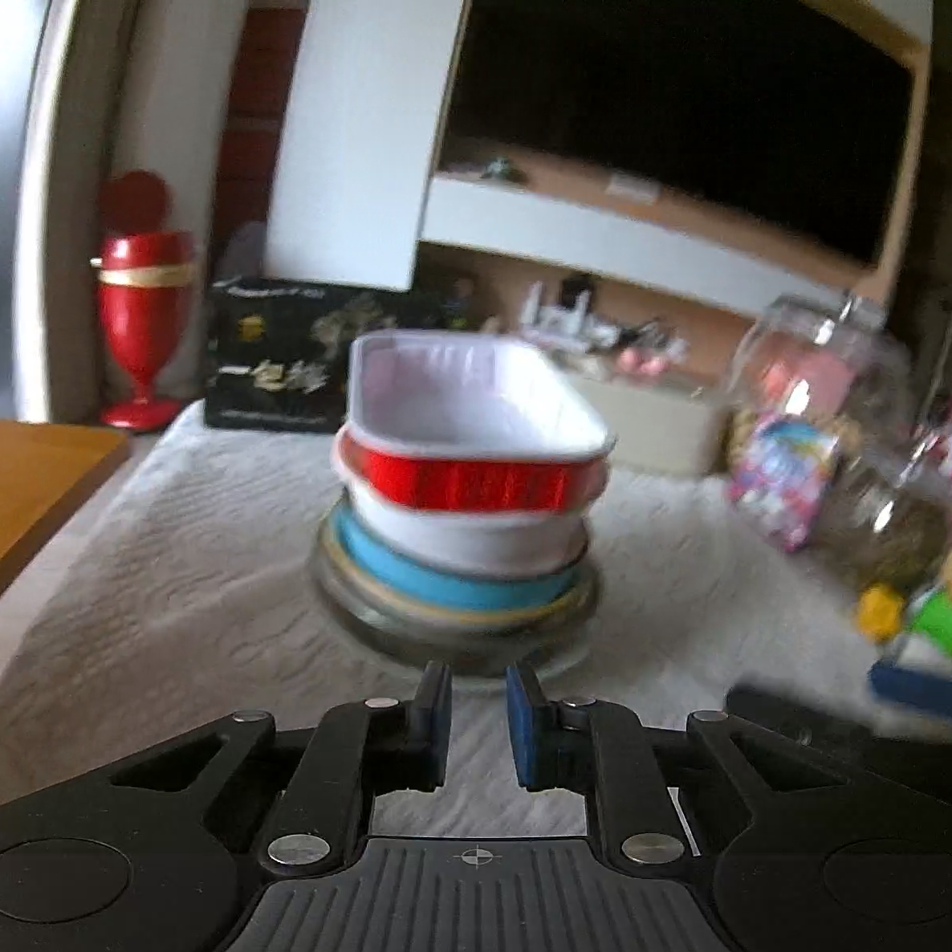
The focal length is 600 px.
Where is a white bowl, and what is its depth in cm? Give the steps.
Position in the image: (474, 545)
Opposite edges: (348, 491), (575, 561)
Span in the image = √((575 - 348)² + (561 - 491)²) = 238 px
True span ≈ 12.0 cm
Distance from the camera = focal length × true span / span in the image = 600 × 12.0 / 238 = 30.3 cm
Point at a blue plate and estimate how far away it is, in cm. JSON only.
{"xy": [376, 559], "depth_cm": 29.5}
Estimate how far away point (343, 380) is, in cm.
60.7
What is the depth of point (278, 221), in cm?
156.7
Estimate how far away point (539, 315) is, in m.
2.076
